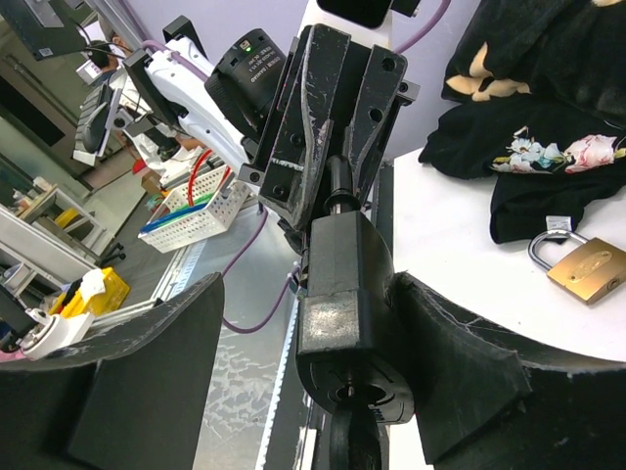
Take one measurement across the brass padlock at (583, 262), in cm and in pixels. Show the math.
Actual size: about 9.6 cm
Endpoints: (541, 234), (617, 285)
Size in pixels = sqrt((617 - 541)^2 + (285 - 234)^2) = 92 px
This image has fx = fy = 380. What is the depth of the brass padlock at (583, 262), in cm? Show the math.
Distance from the camera = focal length * actual size / size in pixels = 380 * 9.6 / 92 = 39.7 cm
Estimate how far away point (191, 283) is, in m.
0.866
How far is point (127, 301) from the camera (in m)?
2.971
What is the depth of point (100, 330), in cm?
91.6
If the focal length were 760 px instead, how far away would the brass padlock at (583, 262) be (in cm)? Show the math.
Distance from the camera = focal length * actual size / size in pixels = 760 * 9.6 / 92 = 79.3 cm
